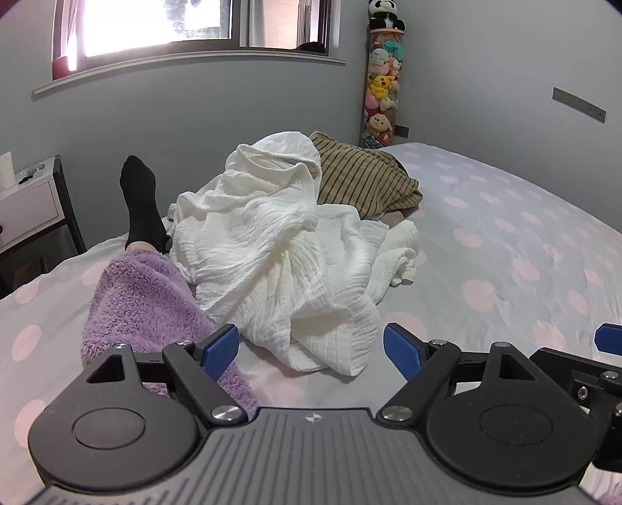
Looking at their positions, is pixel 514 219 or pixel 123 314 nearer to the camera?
pixel 123 314

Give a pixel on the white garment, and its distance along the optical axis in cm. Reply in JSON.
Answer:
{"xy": [280, 248], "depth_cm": 33.5}

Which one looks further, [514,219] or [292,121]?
[292,121]

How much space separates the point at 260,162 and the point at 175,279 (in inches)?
8.24

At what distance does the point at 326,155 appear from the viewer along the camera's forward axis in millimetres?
521

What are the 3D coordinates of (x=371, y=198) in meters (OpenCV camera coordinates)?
(0.104, -0.106, 0.488)

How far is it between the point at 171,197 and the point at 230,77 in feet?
2.176

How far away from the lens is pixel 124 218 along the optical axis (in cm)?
109.9

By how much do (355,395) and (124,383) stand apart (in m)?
0.255

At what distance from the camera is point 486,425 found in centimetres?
4.9

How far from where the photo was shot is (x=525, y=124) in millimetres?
1265

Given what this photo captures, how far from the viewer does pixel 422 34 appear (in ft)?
4.744

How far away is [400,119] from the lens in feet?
6.286

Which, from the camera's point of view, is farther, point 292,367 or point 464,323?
point 464,323

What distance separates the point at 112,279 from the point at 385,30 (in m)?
2.060

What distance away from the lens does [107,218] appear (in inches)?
40.59

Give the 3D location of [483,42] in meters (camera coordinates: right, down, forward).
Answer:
(1.079, -1.367, 1.183)

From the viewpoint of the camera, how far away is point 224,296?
0.323m
